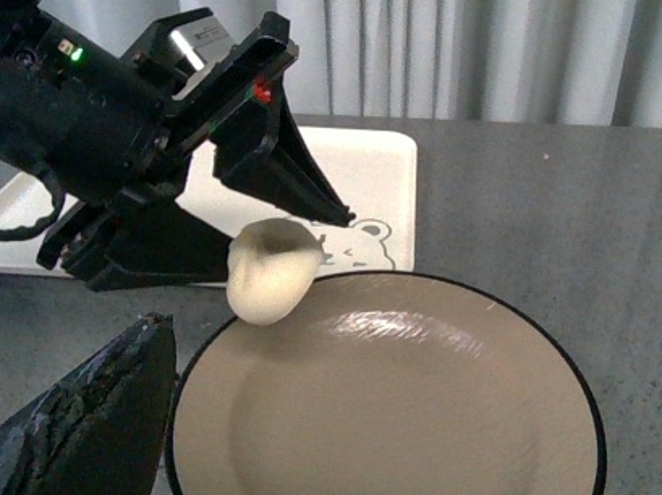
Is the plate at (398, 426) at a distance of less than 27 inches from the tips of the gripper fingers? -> Yes
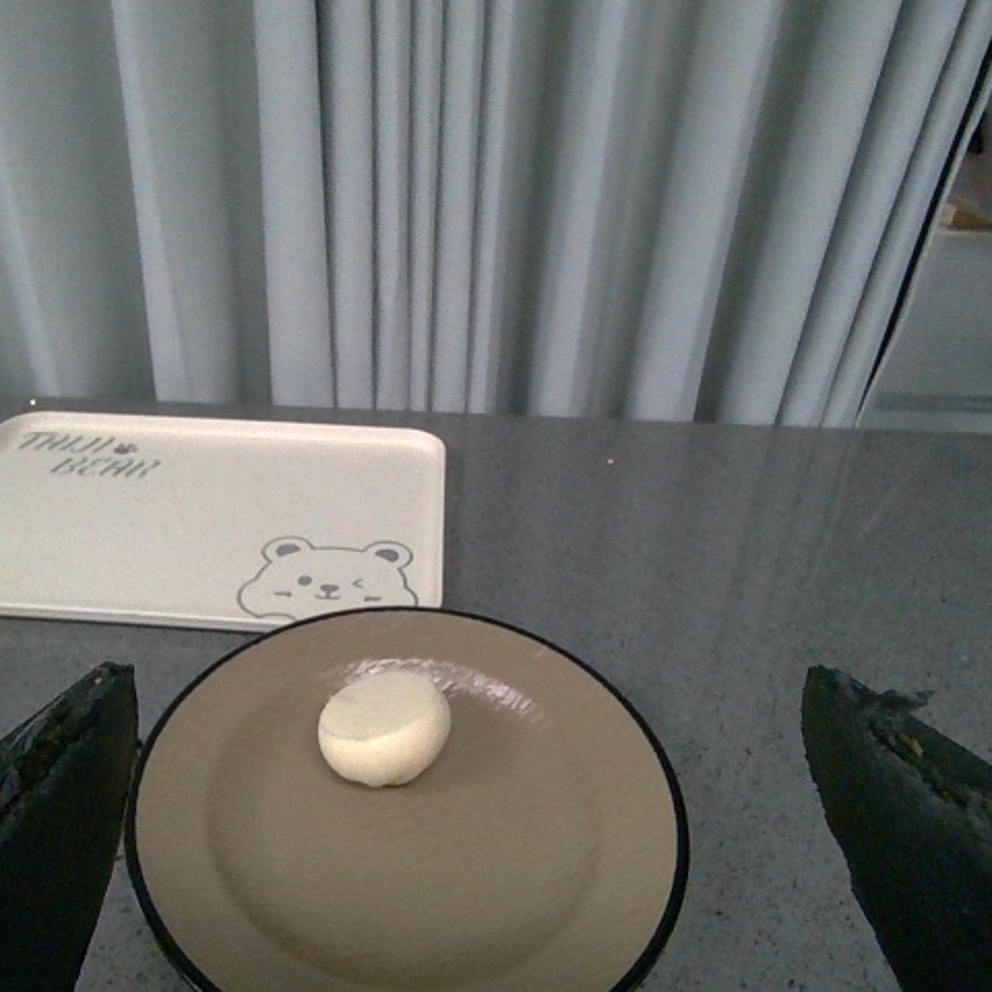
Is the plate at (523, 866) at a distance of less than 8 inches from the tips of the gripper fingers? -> No
